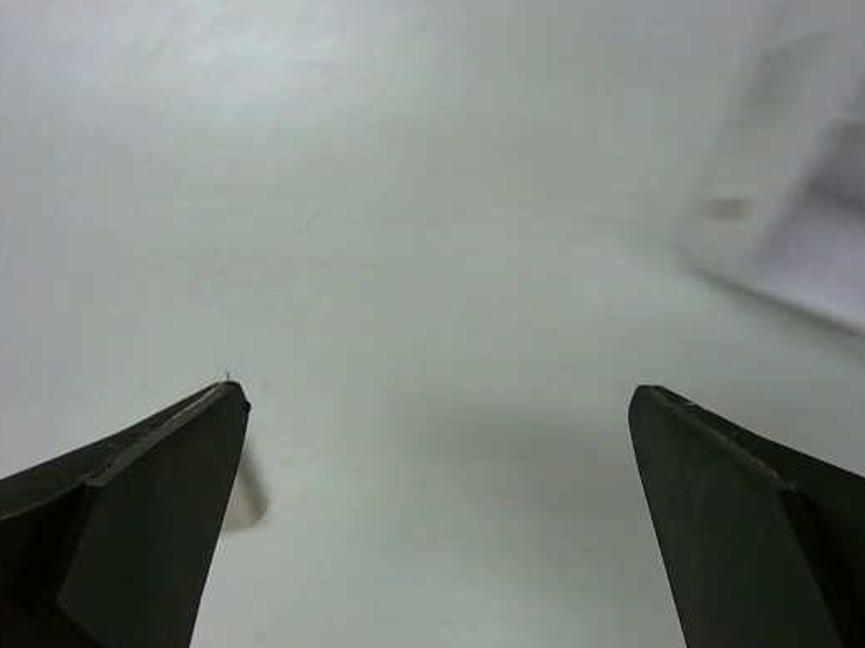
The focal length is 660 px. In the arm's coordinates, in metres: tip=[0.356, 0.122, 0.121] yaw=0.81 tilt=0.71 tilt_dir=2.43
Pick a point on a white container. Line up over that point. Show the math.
White container: at (862, 251)
Going straight down, the gripper lands at: (451, 314)
Offset right in the image ≈ 0.160 m
Offset up in the image ≈ 0.026 m
Image right, in the arm's axes = (cos(yaw), sin(yaw)) = (cos(0.81), sin(0.81)) = (0.689, 0.724)
Image up, in the arm's axes = (-sin(yaw), cos(yaw)) = (-0.724, 0.689)
Move = offset right · image right + offset up · image up = 0.160 · (0.689, 0.724) + 0.026 · (-0.724, 0.689) = (0.091, 0.134) m
New position = tip + move = (0.356, 0.122) + (0.091, 0.134) = (0.447, 0.256) m
Distance to move = √(0.091² + 0.134²) = 0.162 m
Lined up already (within 0.02 m)? 0.162 ≥ 0.02, so no
